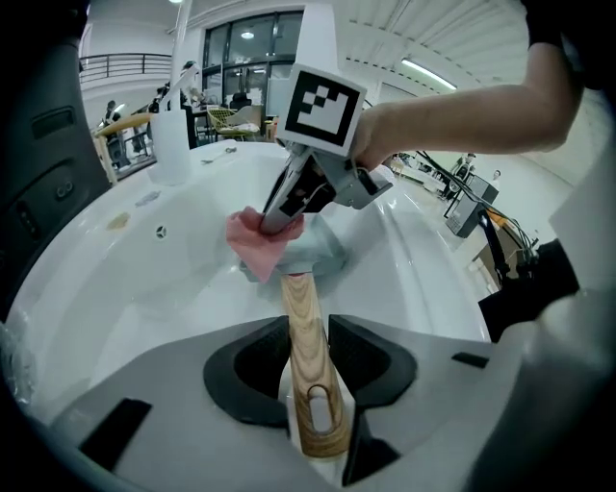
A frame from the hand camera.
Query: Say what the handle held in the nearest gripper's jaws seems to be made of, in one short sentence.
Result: It seems to be made of wood, with a visible grain.
Query: Range to the scrubber at [252, 243]? Reply in plain English.
Result: Relative to the camera, the scrubber at [252, 243] sits at a depth of 18 centimetres.
Query: need distance the point at [214, 305] to the scrubber at [252, 243]
Reply in plain English.
Result: A string stretched from the point at [214, 305] to the scrubber at [252, 243] would measure 13 centimetres.
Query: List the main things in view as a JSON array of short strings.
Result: ["white basin", "tool with a wood-grain handle", "pink cloth", "gripper with a black-and-white marker", "person's arm", "white cup", "chair", "windows", "ceiling light"]
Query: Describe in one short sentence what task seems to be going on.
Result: A pink cloth held in one gripper seems to be used to wipe the head of a tool held by another gripper over a white basin.
